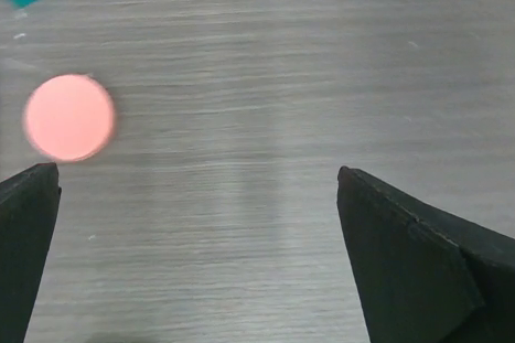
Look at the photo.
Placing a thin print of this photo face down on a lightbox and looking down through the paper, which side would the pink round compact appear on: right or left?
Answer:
right
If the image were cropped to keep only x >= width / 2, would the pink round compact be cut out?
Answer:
yes
